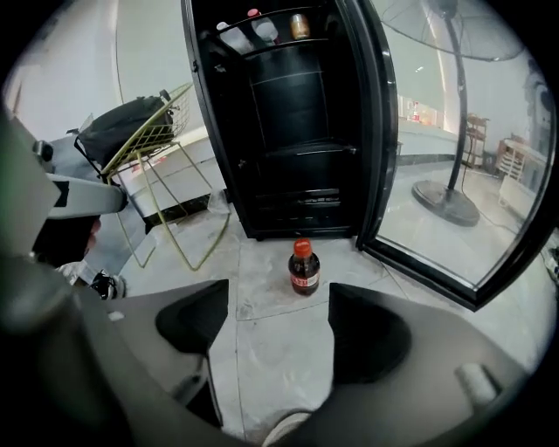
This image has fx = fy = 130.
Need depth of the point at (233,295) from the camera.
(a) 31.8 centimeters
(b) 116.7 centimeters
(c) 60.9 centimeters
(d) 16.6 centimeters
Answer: (a) 31.8 centimeters
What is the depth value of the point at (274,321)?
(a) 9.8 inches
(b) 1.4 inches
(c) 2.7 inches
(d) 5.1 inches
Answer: (a) 9.8 inches
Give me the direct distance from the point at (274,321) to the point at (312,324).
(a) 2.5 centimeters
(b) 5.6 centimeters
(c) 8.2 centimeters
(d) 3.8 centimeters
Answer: (c) 8.2 centimeters
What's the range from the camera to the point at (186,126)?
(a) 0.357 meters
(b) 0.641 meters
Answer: (b) 0.641 meters
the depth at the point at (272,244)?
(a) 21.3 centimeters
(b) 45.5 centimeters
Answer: (b) 45.5 centimeters
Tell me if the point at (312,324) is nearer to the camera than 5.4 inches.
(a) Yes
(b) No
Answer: (b) No
